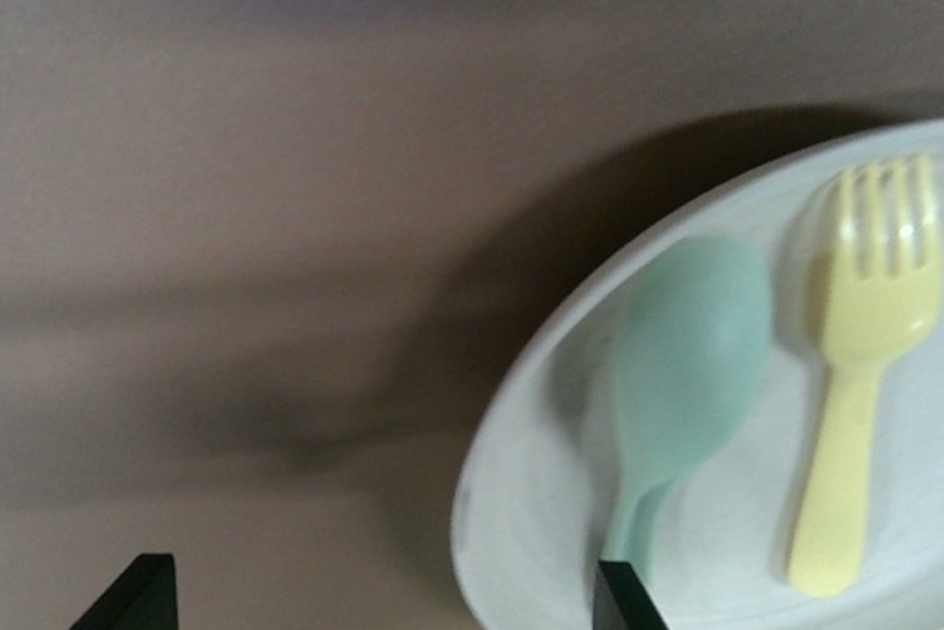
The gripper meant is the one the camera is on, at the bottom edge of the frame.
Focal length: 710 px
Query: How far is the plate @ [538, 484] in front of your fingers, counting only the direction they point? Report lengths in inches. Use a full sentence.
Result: Along where the gripper points, the separation between its tips and the plate @ [538, 484] is 1.5 inches.
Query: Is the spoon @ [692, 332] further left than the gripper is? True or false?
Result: False
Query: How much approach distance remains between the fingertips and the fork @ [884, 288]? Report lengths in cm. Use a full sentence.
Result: Along the gripper's pointing direction, the fork @ [884, 288] lies ahead of the fingertips by 0.6 centimeters.
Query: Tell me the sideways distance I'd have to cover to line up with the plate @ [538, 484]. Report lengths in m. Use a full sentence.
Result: Compared with the fingertips, the plate @ [538, 484] sits off to the side by 0.040 meters right.
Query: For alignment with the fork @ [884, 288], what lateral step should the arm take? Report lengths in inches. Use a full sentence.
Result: Laterally, the fork @ [884, 288] lies away from the gripper tips by 4.6 inches right.
